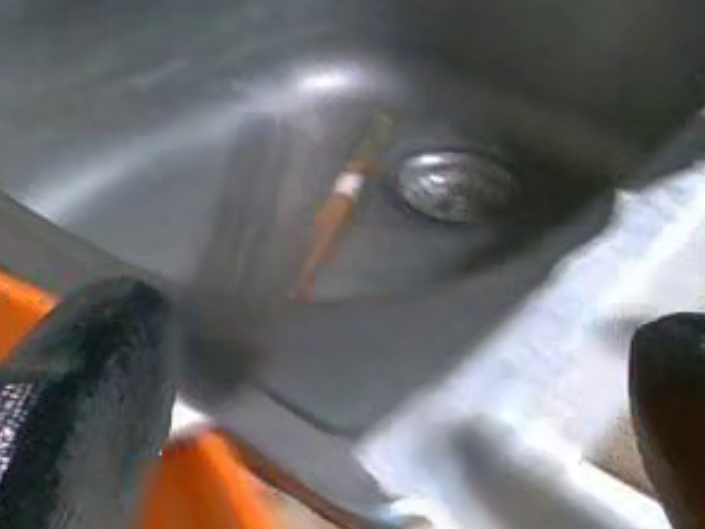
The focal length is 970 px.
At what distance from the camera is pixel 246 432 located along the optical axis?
256 mm

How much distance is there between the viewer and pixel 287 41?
740 millimetres

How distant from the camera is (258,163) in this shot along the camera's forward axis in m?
0.698

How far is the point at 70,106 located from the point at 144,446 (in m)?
0.543

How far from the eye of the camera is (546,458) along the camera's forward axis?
257 millimetres

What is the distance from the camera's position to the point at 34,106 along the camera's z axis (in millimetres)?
576

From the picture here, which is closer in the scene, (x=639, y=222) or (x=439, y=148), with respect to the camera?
(x=639, y=222)

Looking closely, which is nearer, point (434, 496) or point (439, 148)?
point (434, 496)

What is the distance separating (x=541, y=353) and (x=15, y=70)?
39.4 centimetres

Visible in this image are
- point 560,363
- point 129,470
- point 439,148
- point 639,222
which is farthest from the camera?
point 439,148

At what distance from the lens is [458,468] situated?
0.252 metres

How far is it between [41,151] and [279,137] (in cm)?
19.0

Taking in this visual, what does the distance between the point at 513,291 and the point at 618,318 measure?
1.31 inches

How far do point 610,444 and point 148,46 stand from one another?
0.470m

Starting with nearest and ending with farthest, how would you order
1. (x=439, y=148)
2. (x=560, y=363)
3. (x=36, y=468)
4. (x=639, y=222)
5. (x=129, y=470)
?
(x=36, y=468) < (x=129, y=470) < (x=560, y=363) < (x=639, y=222) < (x=439, y=148)

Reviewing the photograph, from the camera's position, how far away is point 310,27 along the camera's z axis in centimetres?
74.7

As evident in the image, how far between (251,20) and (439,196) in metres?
0.189

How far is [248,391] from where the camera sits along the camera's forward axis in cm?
26.7

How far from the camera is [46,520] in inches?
2.53

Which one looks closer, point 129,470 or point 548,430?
point 129,470

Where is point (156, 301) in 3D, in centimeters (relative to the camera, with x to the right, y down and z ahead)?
(-2.0, 0.4, 9.7)

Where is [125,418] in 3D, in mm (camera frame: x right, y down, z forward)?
(-20, 14, 84)

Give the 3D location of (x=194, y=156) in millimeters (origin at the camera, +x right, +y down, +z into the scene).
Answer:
(-114, -77, 684)
